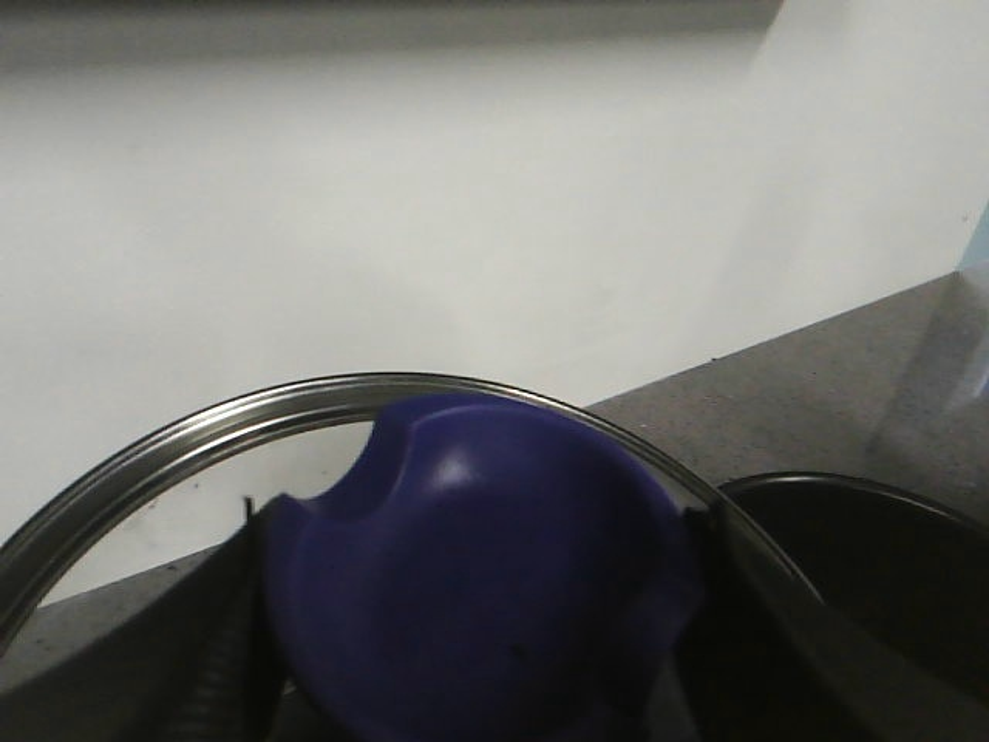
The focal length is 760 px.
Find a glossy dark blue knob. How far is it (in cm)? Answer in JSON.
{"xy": [492, 583], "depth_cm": 10.8}
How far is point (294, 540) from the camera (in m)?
0.10
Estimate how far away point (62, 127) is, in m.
0.27
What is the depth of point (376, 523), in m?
0.11
